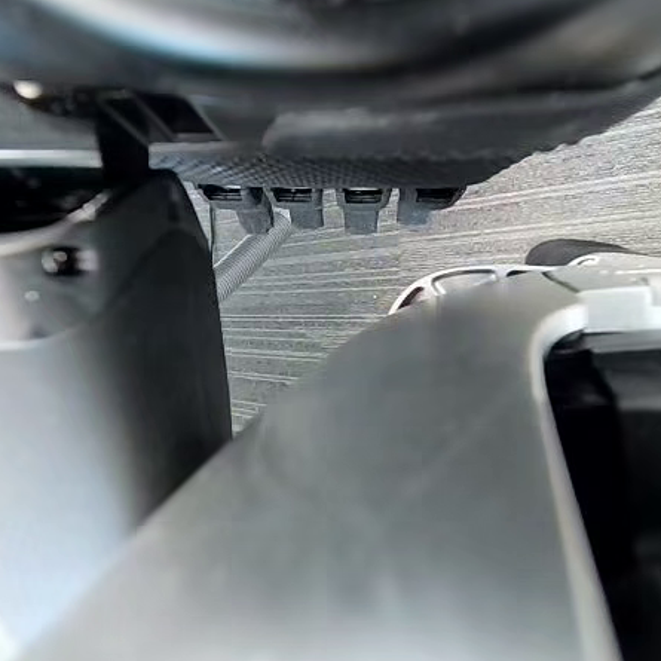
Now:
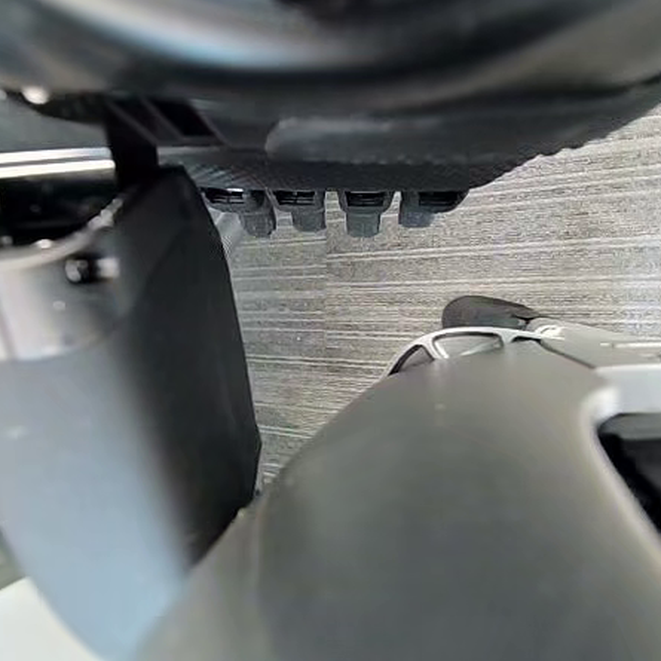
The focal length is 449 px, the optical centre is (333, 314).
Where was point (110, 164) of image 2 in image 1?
moved
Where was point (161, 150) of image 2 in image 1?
on the gripper
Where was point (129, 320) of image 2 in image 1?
on the gripper
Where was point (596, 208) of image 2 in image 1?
out of view
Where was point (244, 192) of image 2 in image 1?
on the gripper
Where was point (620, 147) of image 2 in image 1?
out of view
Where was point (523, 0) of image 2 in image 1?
on the gripper
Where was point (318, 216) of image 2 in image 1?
on the gripper
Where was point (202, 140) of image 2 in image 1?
on the gripper
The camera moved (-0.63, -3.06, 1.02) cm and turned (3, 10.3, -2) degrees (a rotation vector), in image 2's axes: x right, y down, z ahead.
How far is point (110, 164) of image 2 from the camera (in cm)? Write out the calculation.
In image 1: it moved, so can't triangulate
Depth by eye ≈ 5.7 cm
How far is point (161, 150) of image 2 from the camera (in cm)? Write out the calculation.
In image 1: it moves with the camera, so can't triangulate
Depth by eye ≈ 7.0 cm
